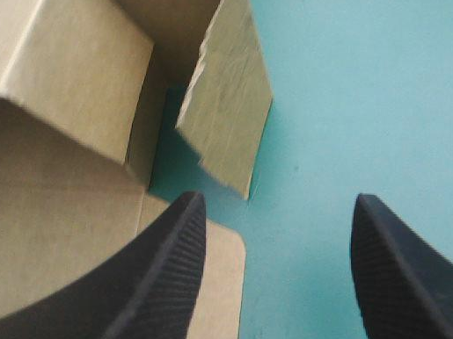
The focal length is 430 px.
**What's the spacing between the jaw tips and the teal-green cover @ [416, 52]? Answer in millimeters. Answer in a sentence.**
That's about 330 millimetres.

